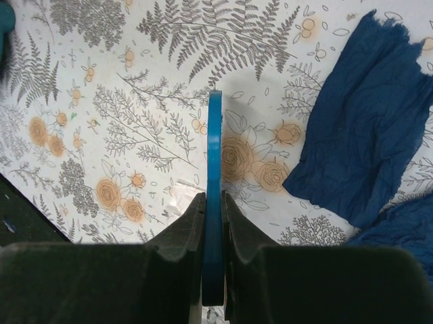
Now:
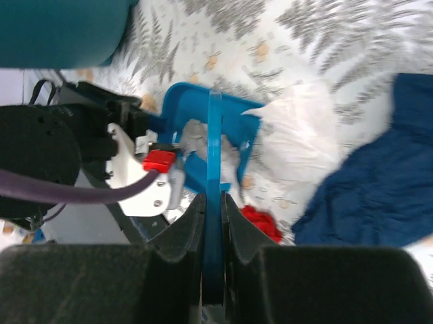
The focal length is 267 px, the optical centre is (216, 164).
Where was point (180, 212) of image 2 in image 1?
[85, 231]
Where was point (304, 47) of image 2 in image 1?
[160, 48]
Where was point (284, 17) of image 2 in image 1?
[142, 25]
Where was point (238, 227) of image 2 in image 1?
on the gripper
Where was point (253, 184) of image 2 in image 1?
[144, 181]
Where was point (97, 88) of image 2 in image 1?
out of view
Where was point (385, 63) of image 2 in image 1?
[220, 51]
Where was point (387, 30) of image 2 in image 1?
[215, 26]
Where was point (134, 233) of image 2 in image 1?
hidden
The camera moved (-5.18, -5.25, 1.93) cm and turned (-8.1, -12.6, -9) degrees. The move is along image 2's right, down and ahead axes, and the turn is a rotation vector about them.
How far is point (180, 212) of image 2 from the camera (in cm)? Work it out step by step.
Same point in image 1: (85, 231)
Lens distortion: small
Corrected for the turn = (85, 231) rotated by (8.1, 12.6, 9) degrees = (148, 174)
Parallax in y = 174 - 212 = -38 px
Pixels from centre = 174 - 164 = 10 px
Depth = (focal length * move down - pixels from centre * move ahead) / parallax = (267 * (-5.25) - 10 * 1.93) / (-38) = (-1401.75 - 19.3) / (-38) = -1421.05 / (-38) = 37.4 cm
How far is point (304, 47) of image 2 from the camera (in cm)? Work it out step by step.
Same point in image 1: (160, 48)
Lens distortion: small
Corrected for the turn = (160, 48) rotated by (8.1, 12.6, 9) degrees = (240, -1)
Parallax in x = 240 - 304 = -64 px
Pixels from centre = 240 - 216 = 24 px
Depth = (focal length * move right - pixels from centre * move ahead) / parallax = (267 * (-5.18) - 24 * 1.93) / (-64) = (-1383.06 - 46.32) / (-64) = -1429.38 / (-64) = 22.3 cm
